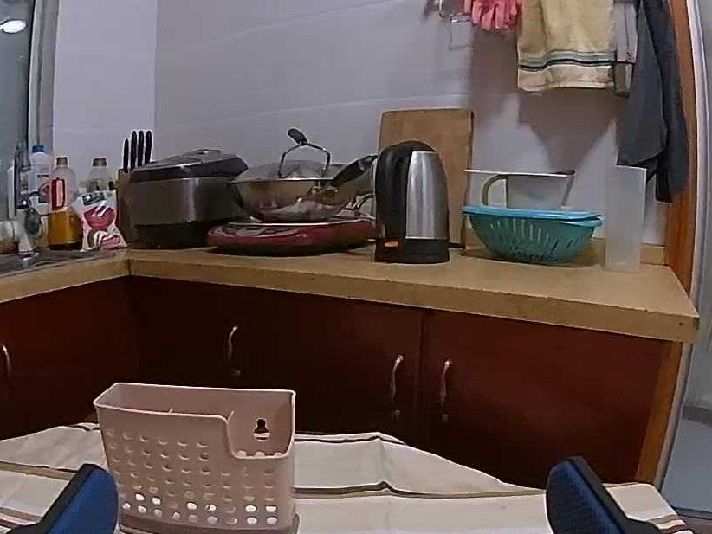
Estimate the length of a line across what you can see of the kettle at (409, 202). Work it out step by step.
True size ~ 13.9 cm
Opposite edges: (375, 202), (447, 202)
Size in the image = 447 - 375 = 72 px
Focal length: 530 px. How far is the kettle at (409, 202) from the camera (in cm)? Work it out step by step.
Distance from the camera = focal length * true size / size in the image = 530 * 13.9 / 72 = 102.3 cm
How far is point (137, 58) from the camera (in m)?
1.697
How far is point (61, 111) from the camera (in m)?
1.483
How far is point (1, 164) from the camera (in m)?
1.371
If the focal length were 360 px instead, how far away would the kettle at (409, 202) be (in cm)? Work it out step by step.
Distance from the camera = focal length * true size / size in the image = 360 * 13.9 / 72 = 69.5 cm
